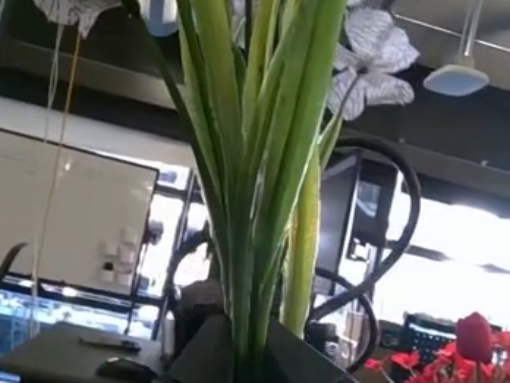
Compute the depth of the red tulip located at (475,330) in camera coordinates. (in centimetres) 46.6 cm
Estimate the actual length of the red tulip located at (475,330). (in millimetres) 49 mm
